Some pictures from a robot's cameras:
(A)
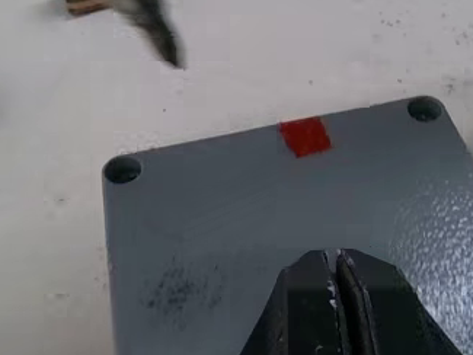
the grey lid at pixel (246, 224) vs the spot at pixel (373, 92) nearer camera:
The grey lid at pixel (246, 224)
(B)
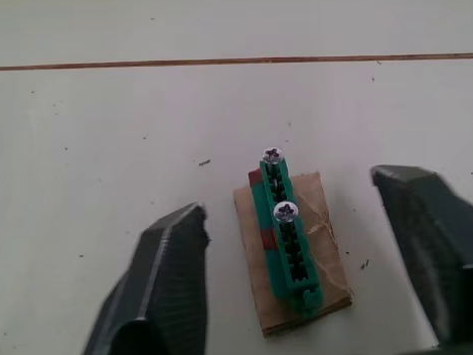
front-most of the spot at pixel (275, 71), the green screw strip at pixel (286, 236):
The green screw strip at pixel (286, 236)
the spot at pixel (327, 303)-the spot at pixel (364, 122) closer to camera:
The spot at pixel (327, 303)
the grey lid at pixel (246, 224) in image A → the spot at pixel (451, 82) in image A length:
13.8 cm
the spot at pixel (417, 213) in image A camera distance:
11.0 cm
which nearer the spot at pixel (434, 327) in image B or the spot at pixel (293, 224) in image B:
The spot at pixel (434, 327) in image B
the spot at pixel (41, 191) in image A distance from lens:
19.9 cm
